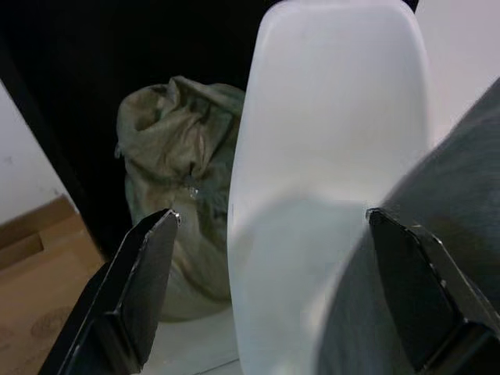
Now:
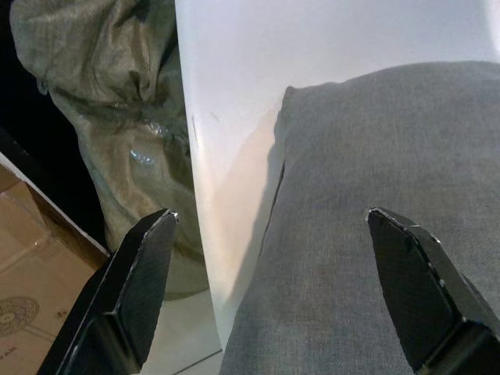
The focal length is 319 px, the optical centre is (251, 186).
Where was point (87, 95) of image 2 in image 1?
[156, 172]
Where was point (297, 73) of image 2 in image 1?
[304, 183]
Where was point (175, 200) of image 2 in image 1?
[199, 248]
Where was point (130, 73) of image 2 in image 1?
[191, 162]
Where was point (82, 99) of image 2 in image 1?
[151, 173]
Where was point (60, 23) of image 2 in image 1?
[157, 132]
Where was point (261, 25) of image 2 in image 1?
[287, 154]
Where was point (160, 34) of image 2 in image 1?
[214, 136]
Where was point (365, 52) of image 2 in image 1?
[349, 177]
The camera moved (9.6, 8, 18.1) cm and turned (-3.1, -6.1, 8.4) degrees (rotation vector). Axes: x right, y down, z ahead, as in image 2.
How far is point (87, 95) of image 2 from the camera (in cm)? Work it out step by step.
Same point in image 1: (156, 172)
Lens distortion: small
Corrected for the turn = (156, 172) rotated by (3.1, 6.1, -8.4) degrees = (189, 167)
Parallax in x = 189 − 87 = 102 px
Pixels from centre = 189 − 251 = -62 px
Depth = (focal length × move right − pixels from centre × move ahead) / parallax = (319 × 9.6 − (-62) × 18.1) / 102 = (3062.4 − (-1122.2)) / 102 = 4184.6 / 102 = 41.0 cm
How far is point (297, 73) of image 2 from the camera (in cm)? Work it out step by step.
Same point in image 1: (304, 183)
Lens distortion: small
Corrected for the turn = (304, 183) rotated by (3.1, 6.1, -8.4) degrees = (337, 155)
Parallax in y = 155 − 73 = 82 px
Pixels from centre = 155 − 186 = -31 px
Depth = (focal length × move down − pixels from centre × move ahead) / parallax = (319 × 8 − (-31) × 18.1) / 82 = (2552 − (-561.1)) / 82 = 3113.1 / 82 = 38.0 cm
